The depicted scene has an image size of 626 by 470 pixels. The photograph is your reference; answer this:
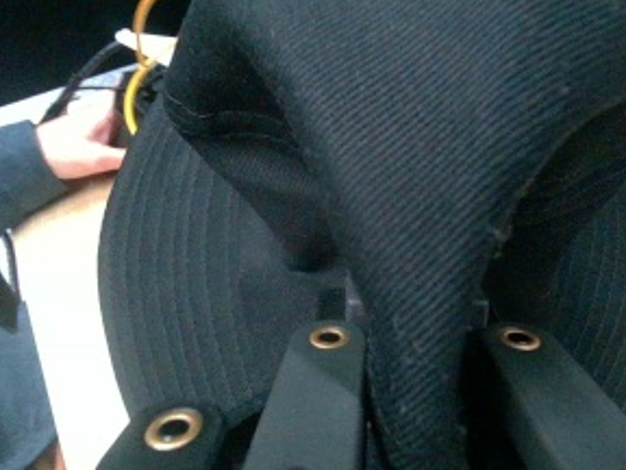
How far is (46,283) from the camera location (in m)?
0.473

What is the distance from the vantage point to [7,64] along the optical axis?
1197 millimetres

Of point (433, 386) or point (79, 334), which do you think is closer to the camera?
point (433, 386)

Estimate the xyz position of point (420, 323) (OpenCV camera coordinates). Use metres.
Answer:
(0.015, 0.012, 0.063)

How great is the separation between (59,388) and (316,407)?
1.381 ft

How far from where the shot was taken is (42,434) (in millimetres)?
404

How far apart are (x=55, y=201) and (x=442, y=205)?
0.558 meters

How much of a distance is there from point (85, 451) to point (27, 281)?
0.612 ft

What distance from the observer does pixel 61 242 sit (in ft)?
1.641

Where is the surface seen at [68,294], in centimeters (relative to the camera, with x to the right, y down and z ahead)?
(-23.0, 5.7, 46.3)

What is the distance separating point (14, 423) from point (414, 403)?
456 mm

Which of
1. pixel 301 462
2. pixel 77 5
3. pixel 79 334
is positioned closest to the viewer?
pixel 301 462

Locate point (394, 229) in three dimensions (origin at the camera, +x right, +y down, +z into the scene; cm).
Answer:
(1.1, -0.1, 6.3)

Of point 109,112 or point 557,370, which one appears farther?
point 109,112

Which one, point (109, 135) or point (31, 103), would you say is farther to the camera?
point (31, 103)

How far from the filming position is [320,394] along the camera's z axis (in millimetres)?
64

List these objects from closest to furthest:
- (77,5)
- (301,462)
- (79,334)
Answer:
(301,462) → (79,334) → (77,5)

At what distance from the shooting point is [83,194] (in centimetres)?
53.6

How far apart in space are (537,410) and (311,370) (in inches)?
1.23

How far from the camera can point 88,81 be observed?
51.7 cm

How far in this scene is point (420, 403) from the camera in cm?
6.5

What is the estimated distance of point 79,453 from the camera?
37.6 cm

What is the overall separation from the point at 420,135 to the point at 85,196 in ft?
1.774
